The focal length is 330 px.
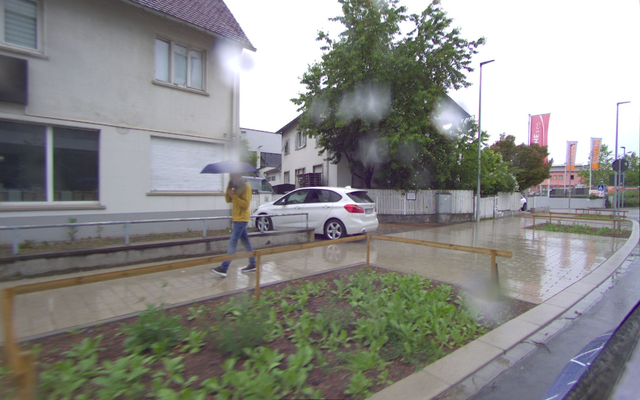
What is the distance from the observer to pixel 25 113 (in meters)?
7.94

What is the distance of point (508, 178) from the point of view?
66.8ft

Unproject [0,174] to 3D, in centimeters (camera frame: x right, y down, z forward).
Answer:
(-740, -50, 777)

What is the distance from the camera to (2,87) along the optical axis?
7569 millimetres

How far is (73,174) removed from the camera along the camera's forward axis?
28.7ft

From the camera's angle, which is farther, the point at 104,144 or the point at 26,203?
the point at 104,144

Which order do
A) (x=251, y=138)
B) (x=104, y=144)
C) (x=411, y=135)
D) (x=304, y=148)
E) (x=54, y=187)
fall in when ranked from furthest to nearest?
(x=251, y=138) > (x=304, y=148) > (x=411, y=135) > (x=104, y=144) > (x=54, y=187)

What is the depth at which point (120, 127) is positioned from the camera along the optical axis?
9383mm

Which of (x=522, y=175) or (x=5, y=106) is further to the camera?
(x=522, y=175)

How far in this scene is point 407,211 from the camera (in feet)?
53.1

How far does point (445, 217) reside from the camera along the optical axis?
1616 cm

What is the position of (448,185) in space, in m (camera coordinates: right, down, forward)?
(7.62, -0.61, 18.97)

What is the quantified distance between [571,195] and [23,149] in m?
64.2

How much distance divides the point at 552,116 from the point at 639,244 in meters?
20.3

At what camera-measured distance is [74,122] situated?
864 cm

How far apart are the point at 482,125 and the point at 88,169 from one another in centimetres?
1718

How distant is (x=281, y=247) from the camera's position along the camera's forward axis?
817 centimetres

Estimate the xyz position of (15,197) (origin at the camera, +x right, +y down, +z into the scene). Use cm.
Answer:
(-833, 5, 918)

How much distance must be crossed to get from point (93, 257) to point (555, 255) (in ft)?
33.1

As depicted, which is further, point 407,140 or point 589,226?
point 589,226

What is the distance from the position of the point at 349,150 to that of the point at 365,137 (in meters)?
0.98

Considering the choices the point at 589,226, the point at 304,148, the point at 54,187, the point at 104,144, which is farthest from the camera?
the point at 304,148

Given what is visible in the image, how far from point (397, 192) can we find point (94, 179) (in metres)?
12.3
